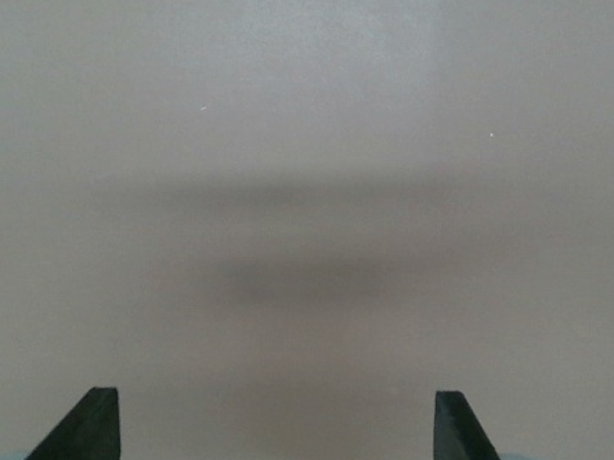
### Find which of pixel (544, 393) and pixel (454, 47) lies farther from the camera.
Of pixel (544, 393) and pixel (454, 47), the more remote from the camera is pixel (544, 393).

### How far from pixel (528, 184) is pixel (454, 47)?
The Euclidean distance from pixel (454, 47) to pixel (528, 184) measures 15.2cm.

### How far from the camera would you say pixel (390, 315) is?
In this image, the depth of pixel (390, 315) is roughly 56.0cm.

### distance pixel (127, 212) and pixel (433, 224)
The vector from pixel (127, 212) to pixel (433, 224) has a length of 30.5cm.

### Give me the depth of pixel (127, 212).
Pixel (127, 212) appears at a camera distance of 53.5cm.

